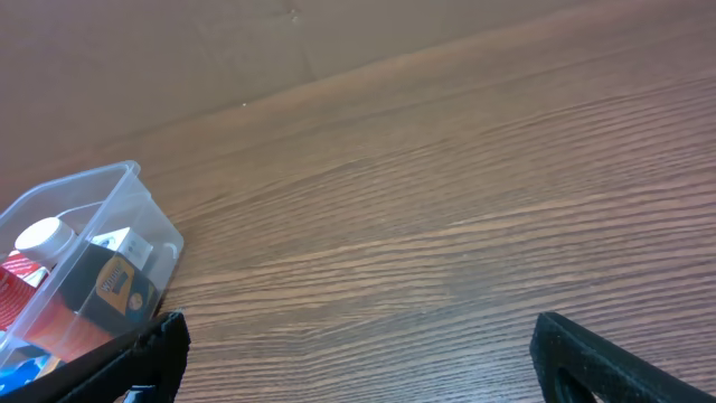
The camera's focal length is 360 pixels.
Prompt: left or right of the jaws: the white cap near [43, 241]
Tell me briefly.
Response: The lateral correction needed for the white cap near [43, 241] is to the left.

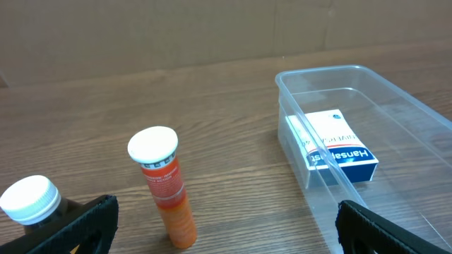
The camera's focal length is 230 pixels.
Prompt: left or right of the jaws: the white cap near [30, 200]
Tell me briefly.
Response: The lateral correction needed for the white cap near [30, 200] is to the left.

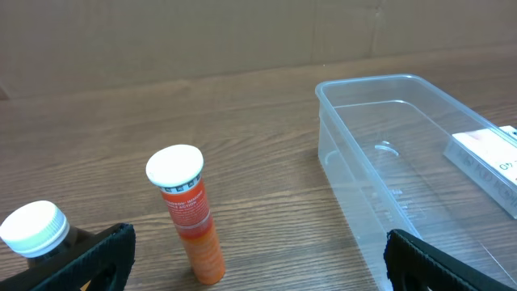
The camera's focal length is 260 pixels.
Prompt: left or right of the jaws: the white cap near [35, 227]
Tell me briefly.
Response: The lateral correction needed for the white cap near [35, 227] is to the left.

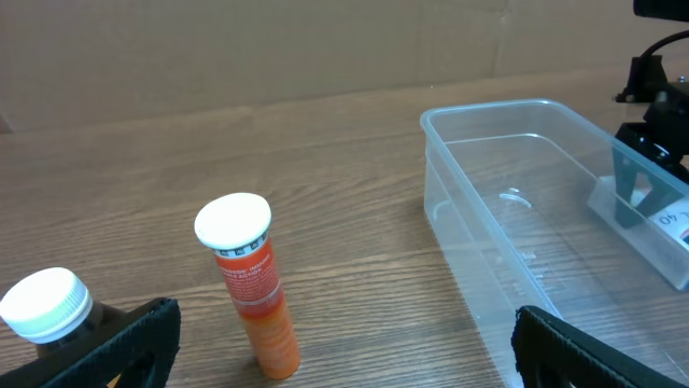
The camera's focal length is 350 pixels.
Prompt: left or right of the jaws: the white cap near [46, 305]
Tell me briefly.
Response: The lateral correction needed for the white cap near [46, 305] is to the left.

